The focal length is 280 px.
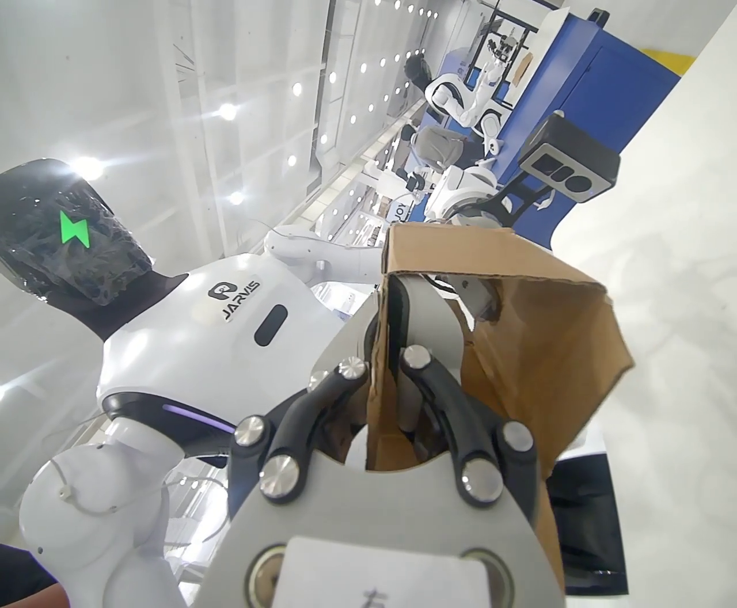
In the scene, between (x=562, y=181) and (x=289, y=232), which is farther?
(x=289, y=232)

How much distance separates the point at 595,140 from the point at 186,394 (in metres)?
0.449

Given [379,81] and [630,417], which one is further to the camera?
[379,81]

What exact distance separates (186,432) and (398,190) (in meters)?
4.830

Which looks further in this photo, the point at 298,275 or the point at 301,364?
the point at 298,275

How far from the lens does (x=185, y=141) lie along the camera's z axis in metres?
3.074

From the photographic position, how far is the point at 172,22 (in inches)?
92.86

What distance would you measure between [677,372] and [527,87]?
3.960 feet

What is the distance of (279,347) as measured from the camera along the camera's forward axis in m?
0.368

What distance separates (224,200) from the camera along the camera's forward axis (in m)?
4.026

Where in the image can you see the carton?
(536, 345)

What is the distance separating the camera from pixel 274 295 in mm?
396

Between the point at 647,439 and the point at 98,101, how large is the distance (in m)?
3.820

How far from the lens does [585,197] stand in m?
0.207

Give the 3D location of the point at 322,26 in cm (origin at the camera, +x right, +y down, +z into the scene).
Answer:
(-84.7, -407.0, 408.8)

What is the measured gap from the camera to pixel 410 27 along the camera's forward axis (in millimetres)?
5764

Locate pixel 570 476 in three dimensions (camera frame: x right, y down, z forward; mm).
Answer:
(528, 520, 704)

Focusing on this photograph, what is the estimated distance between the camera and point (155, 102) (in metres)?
2.579
